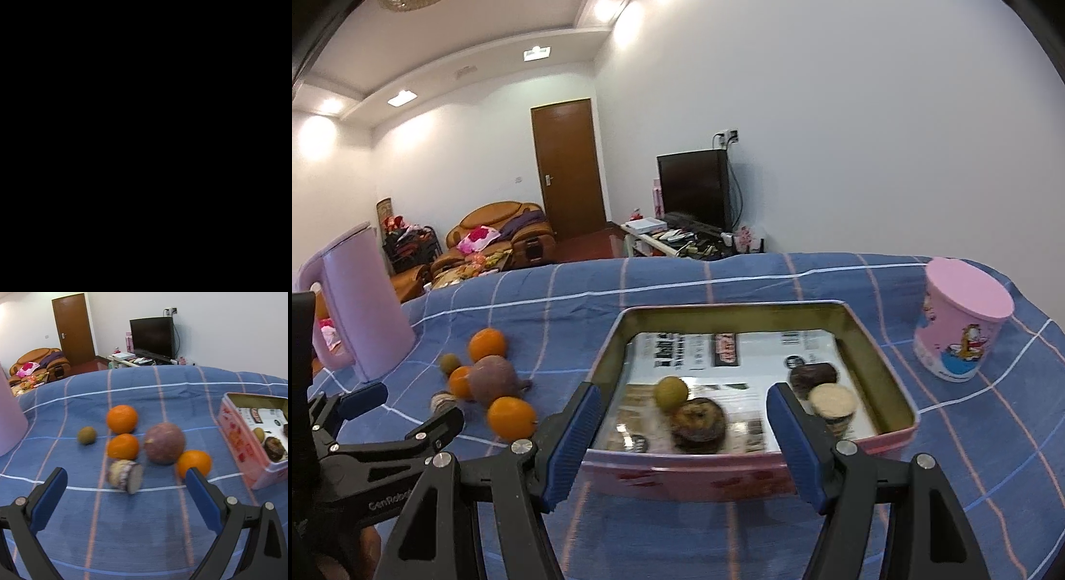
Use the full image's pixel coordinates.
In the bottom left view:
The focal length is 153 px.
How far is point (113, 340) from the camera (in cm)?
272.2
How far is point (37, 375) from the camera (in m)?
1.943
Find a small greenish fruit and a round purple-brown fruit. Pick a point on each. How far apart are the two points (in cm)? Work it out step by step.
Small greenish fruit: pixel (86, 435), depth: about 21.6 cm
Round purple-brown fruit: pixel (164, 443), depth: about 15.5 cm
Difference in the image plane: about 9.6 cm
Depth difference = 21.6 - 15.5 = 6.1 cm
Distance = sqrt(difference in the image plane^2 + depth difference^2) = sqrt(9.6^2 + 6.1^2) = 11.4 cm
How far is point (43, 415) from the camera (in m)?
0.295
